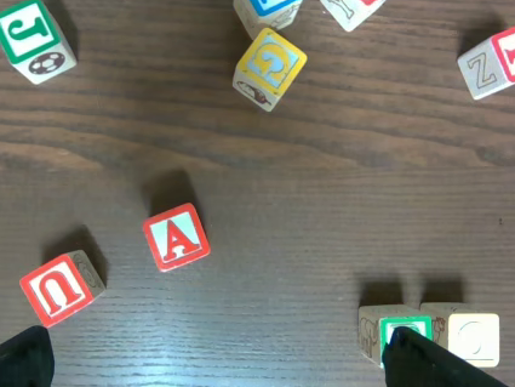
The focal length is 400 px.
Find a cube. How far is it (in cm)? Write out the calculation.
Pixel: (510, 57)
Endpoints: (494, 36), (514, 83)
Size in the image = √((514 - 494)² + (83 - 36)²) = 51 px
Actual size ≈ 2.9 cm
Distance = focal length · actual size / size in the image = 400 · 2.9 / 51 = 22.7 cm
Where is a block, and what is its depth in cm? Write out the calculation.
Pixel: (26, 28)
Endpoints: (7, 55), (58, 27)
Size in the image = √((58 - 7)² + (55 - 27)²) = 58 px
Actual size ≈ 3.2 cm
Distance = focal length · actual size / size in the image = 400 · 3.2 / 58 = 22.1 cm
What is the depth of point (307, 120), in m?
0.250
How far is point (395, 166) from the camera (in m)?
0.252
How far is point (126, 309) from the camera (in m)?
0.242
